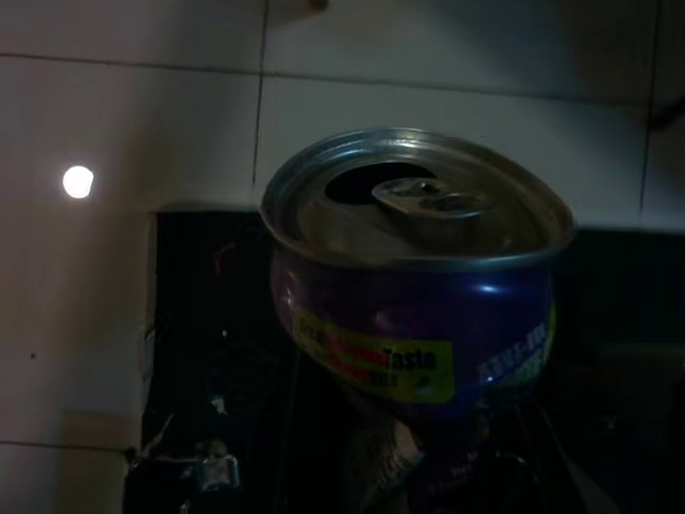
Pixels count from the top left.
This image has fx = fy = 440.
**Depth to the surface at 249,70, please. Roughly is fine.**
65 centimeters or so.

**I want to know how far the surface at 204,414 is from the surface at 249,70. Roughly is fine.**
Best guess: 52 centimeters.

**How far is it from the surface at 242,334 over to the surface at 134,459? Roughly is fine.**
Straight line: 25 centimeters.

